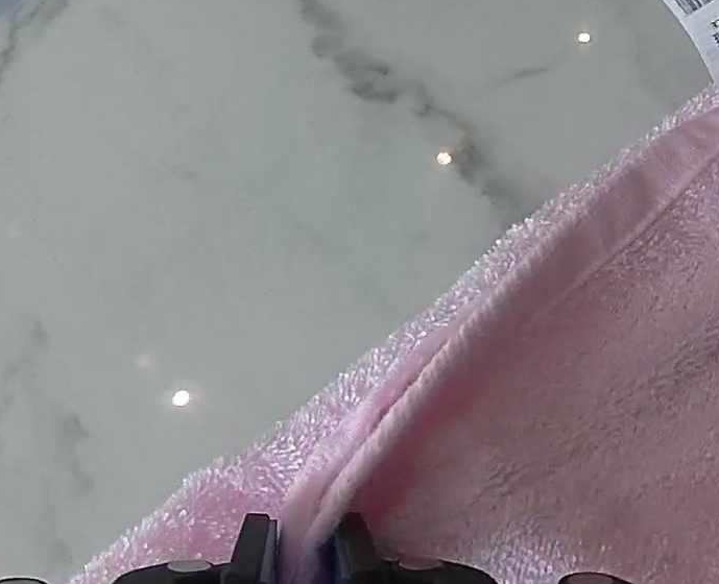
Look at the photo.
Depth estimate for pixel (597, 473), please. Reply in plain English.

The estimated depth of pixel (597, 473) from the camera is 16.0cm.

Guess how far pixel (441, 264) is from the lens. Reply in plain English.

The estimated depth of pixel (441, 264) from the camera is 22.7cm.

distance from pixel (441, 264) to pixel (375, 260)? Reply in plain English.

The vector from pixel (441, 264) to pixel (375, 260) has a length of 2.0cm.

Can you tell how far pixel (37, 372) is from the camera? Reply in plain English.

As far as I can tell, pixel (37, 372) is 22.7cm from the camera.

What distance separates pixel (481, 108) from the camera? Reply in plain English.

The z-distance from the camera to pixel (481, 108) is 26.2cm.

